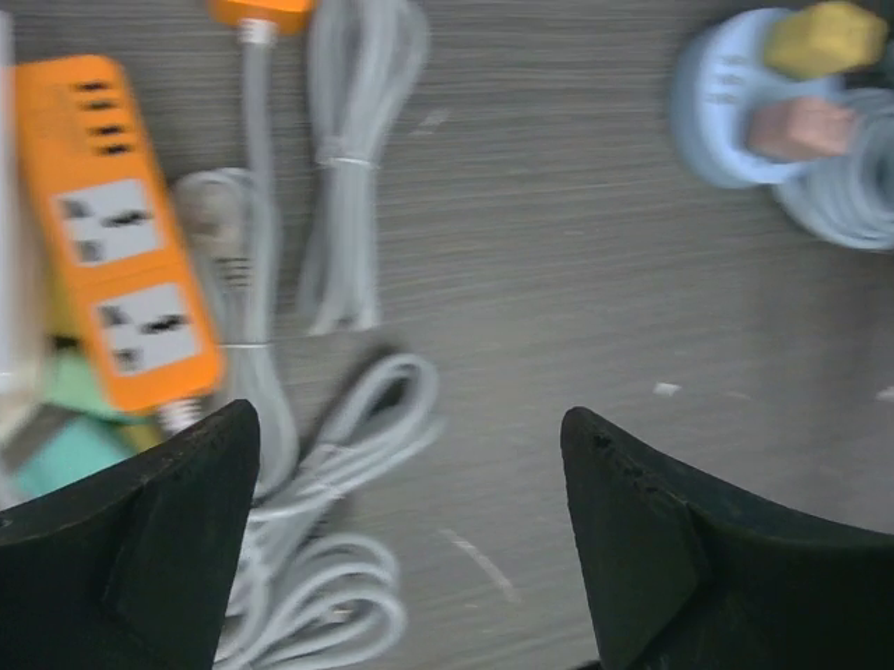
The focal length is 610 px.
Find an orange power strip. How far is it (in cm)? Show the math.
Location: (90, 168)
Opposite edges: (53, 60), (169, 401)
Span in the image = sqrt((169 - 53)^2 + (401 - 60)^2) = 360 px
True span: about 15.8 cm
Distance from the camera = focal length * true span / span in the image = 610 * 15.8 / 360 = 26.8 cm
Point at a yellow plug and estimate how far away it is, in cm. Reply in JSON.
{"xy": [826, 41], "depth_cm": 33.5}
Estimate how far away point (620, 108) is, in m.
0.383
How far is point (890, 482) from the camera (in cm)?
50.6
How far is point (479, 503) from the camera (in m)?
0.388
